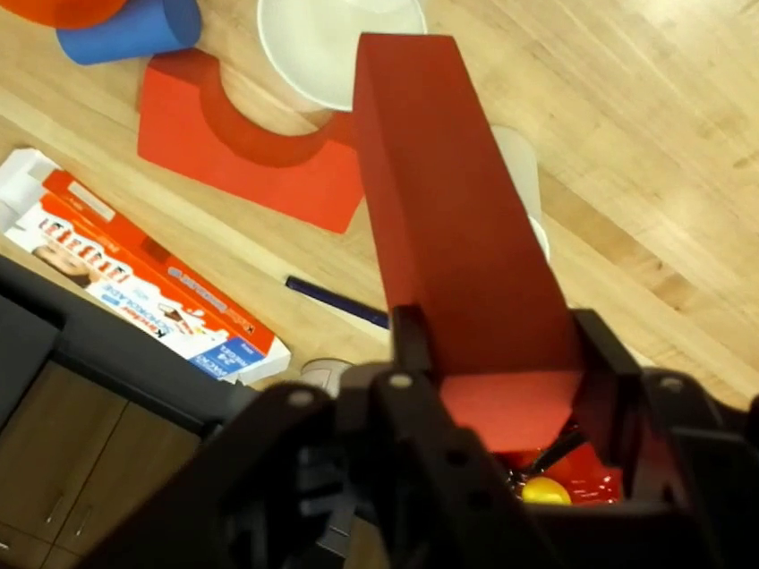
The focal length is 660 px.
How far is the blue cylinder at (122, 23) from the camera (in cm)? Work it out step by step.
True size ~ 8.2 cm
Edges: (57, 36), (199, 10)
Apparent size = sqrt((199 - 57)**2 + (36 - 10)**2) = 144 px
Distance from the camera = focal length * true size / apparent size = 660 * 8.2 / 144 = 37.6 cm
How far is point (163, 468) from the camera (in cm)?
260.7
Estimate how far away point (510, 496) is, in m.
0.088
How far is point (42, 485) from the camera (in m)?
2.316
